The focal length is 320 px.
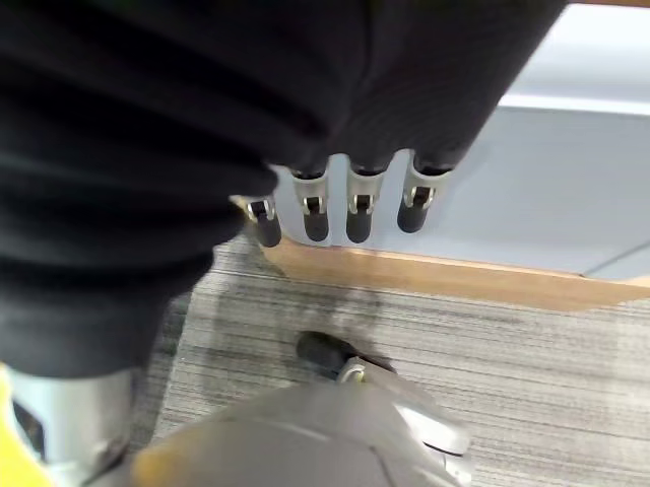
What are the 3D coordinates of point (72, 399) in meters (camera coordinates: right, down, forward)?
(-0.044, 0.026, 0.059)

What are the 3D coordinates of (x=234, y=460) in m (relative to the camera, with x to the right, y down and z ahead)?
(-0.025, 0.067, 0.107)

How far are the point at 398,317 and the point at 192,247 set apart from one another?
0.540m

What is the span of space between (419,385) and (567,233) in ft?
1.153

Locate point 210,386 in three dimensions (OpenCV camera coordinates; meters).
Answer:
(-0.179, 0.231, 0.583)

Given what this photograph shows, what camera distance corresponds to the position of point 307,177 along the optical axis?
0.447ft

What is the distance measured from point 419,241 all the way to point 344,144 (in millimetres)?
280

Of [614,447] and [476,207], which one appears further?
[614,447]

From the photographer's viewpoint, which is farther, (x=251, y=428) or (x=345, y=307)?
(x=345, y=307)

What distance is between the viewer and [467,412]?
508mm

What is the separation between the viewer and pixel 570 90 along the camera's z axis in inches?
4.54

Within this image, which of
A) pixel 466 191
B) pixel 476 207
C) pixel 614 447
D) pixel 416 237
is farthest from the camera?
pixel 614 447

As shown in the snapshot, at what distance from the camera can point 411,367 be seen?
1.763ft

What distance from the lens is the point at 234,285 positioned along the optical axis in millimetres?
626

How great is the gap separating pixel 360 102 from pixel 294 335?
1.760 feet

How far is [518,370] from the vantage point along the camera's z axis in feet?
1.681

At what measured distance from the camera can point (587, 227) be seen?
0.798ft

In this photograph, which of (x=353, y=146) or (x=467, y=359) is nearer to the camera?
(x=353, y=146)

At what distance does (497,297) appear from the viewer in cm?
52.0

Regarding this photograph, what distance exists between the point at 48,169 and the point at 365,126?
0.074 meters

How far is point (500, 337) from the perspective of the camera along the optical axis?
52.9 centimetres

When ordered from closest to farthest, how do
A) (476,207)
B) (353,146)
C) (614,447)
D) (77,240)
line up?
(77,240) → (353,146) → (476,207) → (614,447)

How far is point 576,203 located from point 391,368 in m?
0.403
